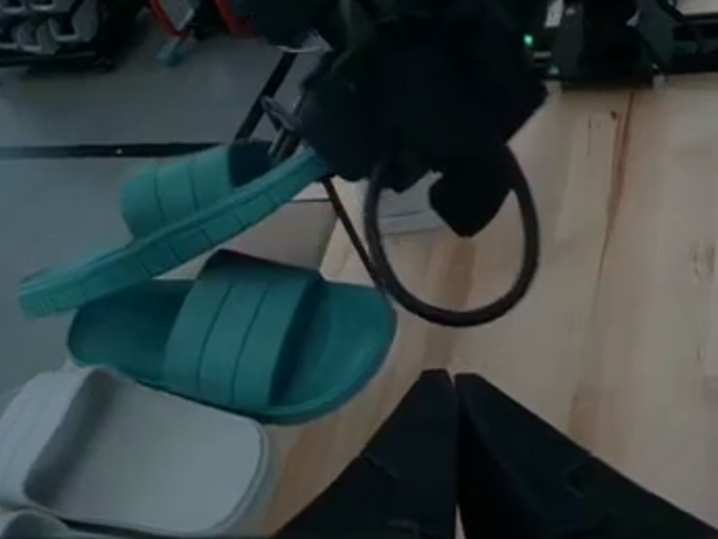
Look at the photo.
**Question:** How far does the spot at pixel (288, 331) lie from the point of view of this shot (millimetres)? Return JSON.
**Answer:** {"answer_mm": 418}

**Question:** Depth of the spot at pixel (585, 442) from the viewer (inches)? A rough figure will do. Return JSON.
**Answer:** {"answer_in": 20}

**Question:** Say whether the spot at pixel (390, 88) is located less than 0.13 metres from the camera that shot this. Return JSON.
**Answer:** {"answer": false}

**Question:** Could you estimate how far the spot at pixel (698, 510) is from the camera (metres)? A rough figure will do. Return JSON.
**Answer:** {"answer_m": 0.45}

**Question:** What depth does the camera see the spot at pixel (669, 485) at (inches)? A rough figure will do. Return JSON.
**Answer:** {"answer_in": 18}

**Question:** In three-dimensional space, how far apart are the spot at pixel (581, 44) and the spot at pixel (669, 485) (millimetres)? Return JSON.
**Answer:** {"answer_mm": 491}

